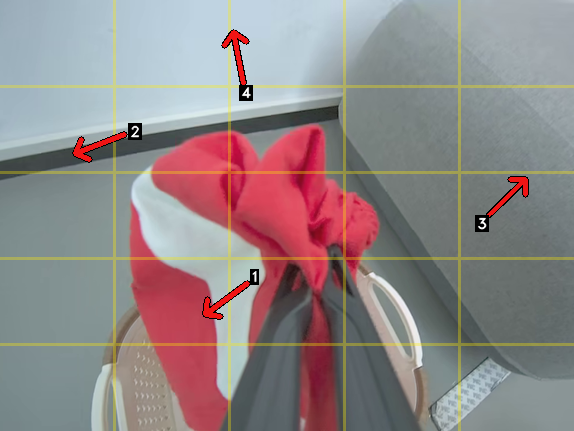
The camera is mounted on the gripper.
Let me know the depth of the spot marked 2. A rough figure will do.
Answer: 529mm
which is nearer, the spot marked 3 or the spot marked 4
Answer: The spot marked 3
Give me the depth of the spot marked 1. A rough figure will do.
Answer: 117mm
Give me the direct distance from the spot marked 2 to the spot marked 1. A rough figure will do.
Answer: 551mm
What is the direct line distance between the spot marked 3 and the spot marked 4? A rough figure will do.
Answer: 471mm
